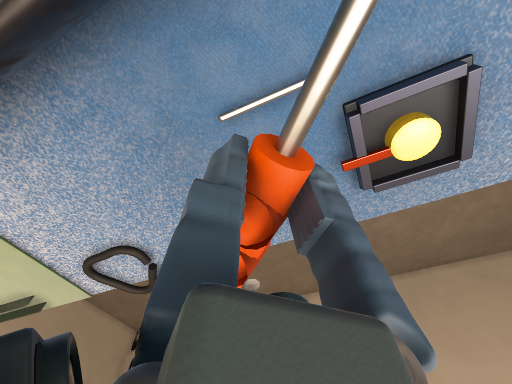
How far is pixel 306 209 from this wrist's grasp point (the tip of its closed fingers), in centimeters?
5.0

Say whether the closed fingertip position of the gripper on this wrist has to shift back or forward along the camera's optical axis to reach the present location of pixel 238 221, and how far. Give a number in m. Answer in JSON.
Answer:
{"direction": "back", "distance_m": 0.066}

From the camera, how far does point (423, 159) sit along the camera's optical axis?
1.080 feet

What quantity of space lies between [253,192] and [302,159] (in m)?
0.030

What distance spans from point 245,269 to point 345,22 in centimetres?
13.9

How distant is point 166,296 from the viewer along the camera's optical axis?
0.181ft

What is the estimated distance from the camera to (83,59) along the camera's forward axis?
0.872ft

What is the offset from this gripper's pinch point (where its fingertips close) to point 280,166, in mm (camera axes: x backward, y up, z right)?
(37, -7, 20)

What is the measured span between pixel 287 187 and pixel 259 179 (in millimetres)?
14

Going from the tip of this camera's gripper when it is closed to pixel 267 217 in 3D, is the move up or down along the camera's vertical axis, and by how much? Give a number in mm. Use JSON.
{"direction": "down", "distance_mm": 32}

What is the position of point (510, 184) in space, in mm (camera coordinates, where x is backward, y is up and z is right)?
(-1242, 38, 1291)

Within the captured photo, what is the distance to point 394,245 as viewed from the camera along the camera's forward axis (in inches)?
60.29

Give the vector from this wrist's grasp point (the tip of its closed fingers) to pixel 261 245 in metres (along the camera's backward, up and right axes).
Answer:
(0.011, -0.049, 0.012)

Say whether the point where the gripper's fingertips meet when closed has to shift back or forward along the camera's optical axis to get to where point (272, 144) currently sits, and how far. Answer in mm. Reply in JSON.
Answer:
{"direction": "back", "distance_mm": 23}

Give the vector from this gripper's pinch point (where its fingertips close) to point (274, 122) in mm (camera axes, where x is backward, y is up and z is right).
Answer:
(-158, 69, 32)

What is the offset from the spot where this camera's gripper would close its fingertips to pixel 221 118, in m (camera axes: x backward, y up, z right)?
(-0.144, 0.069, -0.033)

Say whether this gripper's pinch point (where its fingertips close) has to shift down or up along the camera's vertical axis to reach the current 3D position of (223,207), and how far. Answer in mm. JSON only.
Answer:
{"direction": "down", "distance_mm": 24}

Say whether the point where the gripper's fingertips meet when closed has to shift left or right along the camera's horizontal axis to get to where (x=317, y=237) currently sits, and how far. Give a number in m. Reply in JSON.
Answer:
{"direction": "right", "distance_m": 0.038}

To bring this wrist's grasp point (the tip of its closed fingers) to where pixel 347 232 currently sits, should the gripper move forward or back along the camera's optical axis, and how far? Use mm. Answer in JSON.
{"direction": "back", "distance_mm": 44}

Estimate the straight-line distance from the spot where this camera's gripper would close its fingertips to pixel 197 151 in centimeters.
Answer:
20.0
